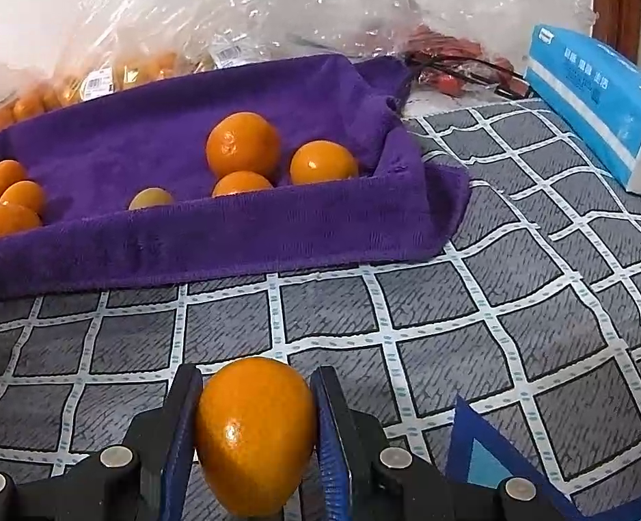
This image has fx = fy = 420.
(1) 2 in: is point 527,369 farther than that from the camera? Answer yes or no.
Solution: Yes
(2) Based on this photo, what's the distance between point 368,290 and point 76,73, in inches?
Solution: 17.7
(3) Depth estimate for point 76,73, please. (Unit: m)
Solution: 0.406
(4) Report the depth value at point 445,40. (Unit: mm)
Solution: 356
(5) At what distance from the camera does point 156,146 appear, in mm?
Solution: 291
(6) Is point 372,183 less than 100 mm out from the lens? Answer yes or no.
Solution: No
